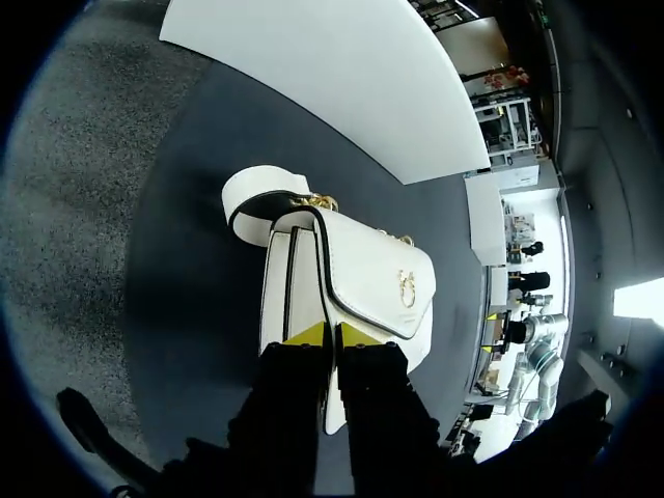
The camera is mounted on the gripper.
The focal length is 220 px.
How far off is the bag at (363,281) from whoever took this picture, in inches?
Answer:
4.9
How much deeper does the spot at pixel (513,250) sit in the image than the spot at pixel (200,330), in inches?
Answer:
147.2
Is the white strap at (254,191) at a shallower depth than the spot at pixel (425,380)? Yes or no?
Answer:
Yes.
